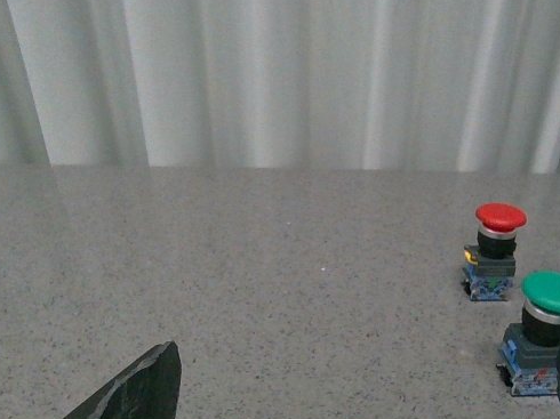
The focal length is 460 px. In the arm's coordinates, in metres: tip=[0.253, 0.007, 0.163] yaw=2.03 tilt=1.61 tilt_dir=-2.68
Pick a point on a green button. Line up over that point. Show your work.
Green button: at (556, 292)
Spot straight below the gripper: below the image
Offset right in the image ≈ 0.135 m
Offset up in the image ≈ 0.149 m
Image right, in the arm's axes = (cos(yaw), sin(yaw)) = (cos(2.03), sin(2.03)) = (-0.443, 0.896)
Image up, in the arm's axes = (-sin(yaw), cos(yaw)) = (-0.896, -0.443)
Move = offset right · image right + offset up · image up = 0.135 · (-0.443, 0.896) + 0.149 · (-0.896, -0.443) = (-0.193, 0.055) m
Goal = tip + move = (0.253, 0.007) + (-0.193, 0.055) = (0.060, 0.062) m
Length of the move = √((-0.193)² + 0.055²) = 0.201 m
Lined up before the move (within 0.02 m)? 0.201 ≥ 0.02, so no
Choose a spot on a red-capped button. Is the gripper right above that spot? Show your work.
Red-capped button: at (500, 216)
Spot straight below the gripper: below the image
Offset right in the image ≈ 0.136 m
Offset up in the image ≈ 0.252 m
Image right, in the arm's axes = (cos(yaw), sin(yaw)) = (cos(2.03), sin(2.03)) = (-0.443, 0.896)
Image up, in the arm's axes = (-sin(yaw), cos(yaw)) = (-0.896, -0.443)
Move = offset right · image right + offset up · image up = 0.136 · (-0.443, 0.896) + 0.252 · (-0.896, -0.443) = (-0.286, 0.010) m
Goal = tip + move = (0.253, 0.007) + (-0.286, 0.010) = (-0.033, 0.017) m
Length of the move = √((-0.286)² + 0.010²) = 0.286 m
Lined up (within 0.02 m)? 0.286 ≥ 0.02, so no
